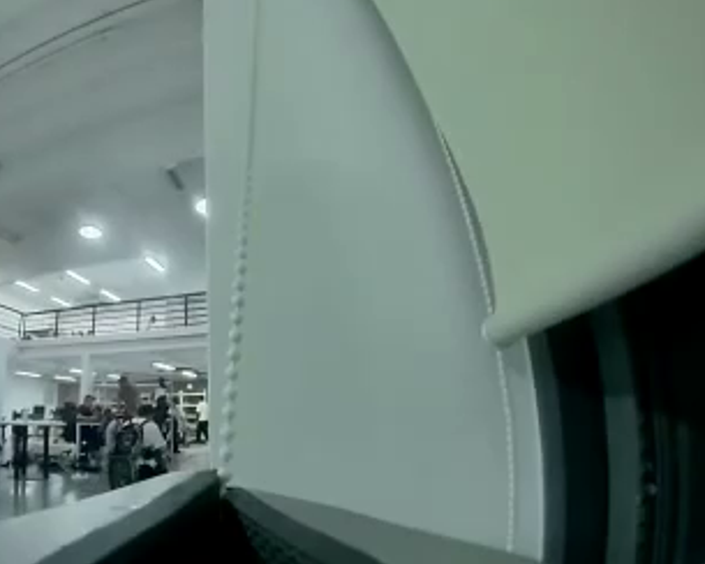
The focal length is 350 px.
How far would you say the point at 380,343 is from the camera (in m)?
0.264

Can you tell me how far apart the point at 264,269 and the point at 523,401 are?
220mm

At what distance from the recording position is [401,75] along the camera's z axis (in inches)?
14.12

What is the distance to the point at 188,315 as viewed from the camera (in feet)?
12.660

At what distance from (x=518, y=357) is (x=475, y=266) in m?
0.075

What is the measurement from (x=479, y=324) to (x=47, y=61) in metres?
1.921

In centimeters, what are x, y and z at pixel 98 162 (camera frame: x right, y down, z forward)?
(-133.3, -70.4, 152.5)

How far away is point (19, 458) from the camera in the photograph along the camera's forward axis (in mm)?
2335

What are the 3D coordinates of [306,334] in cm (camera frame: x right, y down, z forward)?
(-3.3, 3.9, 26.2)

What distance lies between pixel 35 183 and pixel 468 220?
89.01 inches

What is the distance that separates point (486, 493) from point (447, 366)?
0.095 m

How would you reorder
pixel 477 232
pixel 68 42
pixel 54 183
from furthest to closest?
pixel 54 183
pixel 68 42
pixel 477 232

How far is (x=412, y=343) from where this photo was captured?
26.6 cm

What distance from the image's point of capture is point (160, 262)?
350.2 centimetres

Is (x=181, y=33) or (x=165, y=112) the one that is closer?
(x=181, y=33)

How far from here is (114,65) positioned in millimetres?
1233

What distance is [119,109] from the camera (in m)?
1.458

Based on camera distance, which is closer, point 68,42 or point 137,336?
point 68,42

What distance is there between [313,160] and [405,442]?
24.4 cm

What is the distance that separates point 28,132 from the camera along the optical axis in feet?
4.328

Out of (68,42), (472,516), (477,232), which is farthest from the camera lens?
(68,42)

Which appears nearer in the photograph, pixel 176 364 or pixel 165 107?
pixel 165 107

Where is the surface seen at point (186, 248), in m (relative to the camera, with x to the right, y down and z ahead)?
(-1.810, -0.403, 3.566)
